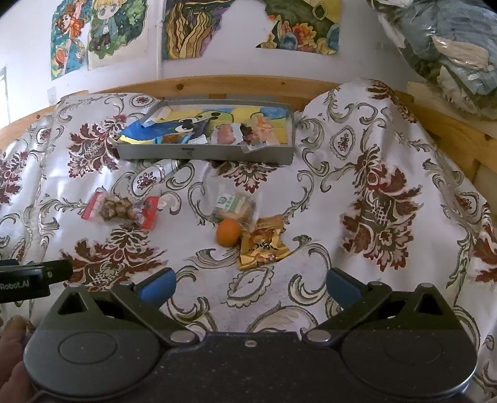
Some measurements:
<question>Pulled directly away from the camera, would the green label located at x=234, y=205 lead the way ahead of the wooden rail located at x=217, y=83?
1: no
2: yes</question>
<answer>1</answer>
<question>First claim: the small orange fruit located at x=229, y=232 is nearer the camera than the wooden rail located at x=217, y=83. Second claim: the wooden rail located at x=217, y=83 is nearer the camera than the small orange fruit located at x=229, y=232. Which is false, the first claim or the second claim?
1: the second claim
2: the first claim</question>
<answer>1</answer>
